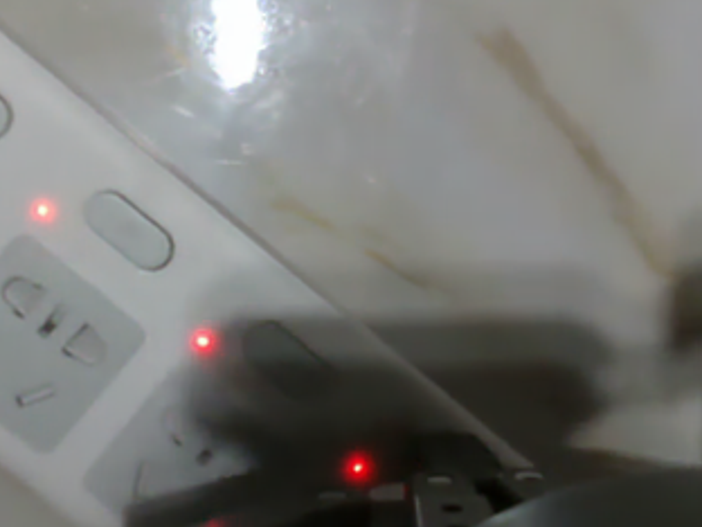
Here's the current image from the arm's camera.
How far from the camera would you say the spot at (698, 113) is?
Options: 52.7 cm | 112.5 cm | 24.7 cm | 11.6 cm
24.7 cm
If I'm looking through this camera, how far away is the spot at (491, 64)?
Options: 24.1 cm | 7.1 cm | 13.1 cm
24.1 cm
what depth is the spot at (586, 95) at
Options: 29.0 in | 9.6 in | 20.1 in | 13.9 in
9.6 in
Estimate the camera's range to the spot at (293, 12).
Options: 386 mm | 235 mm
235 mm
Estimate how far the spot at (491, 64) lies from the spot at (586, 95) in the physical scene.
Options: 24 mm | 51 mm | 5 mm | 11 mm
24 mm
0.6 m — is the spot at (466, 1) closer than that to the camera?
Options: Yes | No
Yes
